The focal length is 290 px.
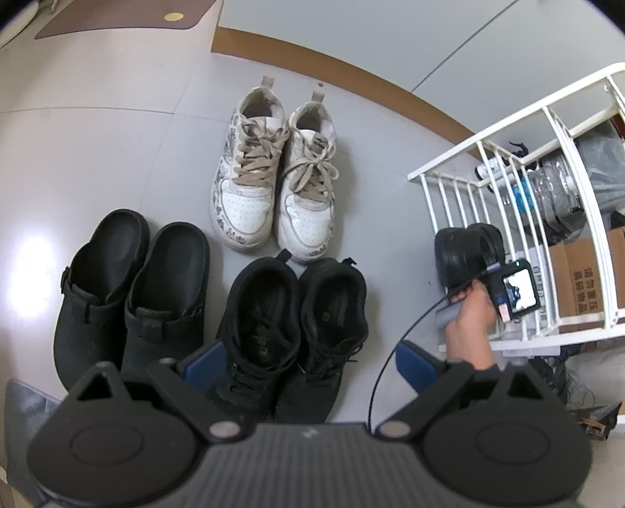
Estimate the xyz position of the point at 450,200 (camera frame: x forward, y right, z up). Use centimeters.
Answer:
(69.4, 37.7, 20.2)

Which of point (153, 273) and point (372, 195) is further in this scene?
point (372, 195)

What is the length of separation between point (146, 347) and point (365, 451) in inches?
13.43

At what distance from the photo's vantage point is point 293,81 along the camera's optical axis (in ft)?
1.885

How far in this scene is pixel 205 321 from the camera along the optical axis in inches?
16.55

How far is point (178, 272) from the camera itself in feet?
1.304

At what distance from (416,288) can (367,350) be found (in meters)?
0.179

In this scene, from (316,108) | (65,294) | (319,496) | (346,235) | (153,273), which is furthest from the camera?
(346,235)

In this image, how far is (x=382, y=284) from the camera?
561mm

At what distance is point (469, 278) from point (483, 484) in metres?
0.509

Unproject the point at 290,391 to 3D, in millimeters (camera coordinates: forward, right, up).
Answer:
(391, -29, -166)

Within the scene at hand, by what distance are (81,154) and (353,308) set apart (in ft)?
1.856

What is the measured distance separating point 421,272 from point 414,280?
3.1 centimetres

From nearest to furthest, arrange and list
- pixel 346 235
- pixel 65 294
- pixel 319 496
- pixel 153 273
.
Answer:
pixel 319 496 < pixel 65 294 < pixel 153 273 < pixel 346 235

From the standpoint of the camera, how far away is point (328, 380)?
0.396 m

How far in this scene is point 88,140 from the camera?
0.381 metres

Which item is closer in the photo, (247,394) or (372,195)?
(247,394)

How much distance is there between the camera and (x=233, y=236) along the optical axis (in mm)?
417

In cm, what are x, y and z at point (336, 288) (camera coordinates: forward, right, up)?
(44.2, 4.0, -1.9)

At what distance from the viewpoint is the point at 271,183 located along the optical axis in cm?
43.2

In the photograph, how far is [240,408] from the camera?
1.180ft

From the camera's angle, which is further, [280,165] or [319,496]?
[280,165]

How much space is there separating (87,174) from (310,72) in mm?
546
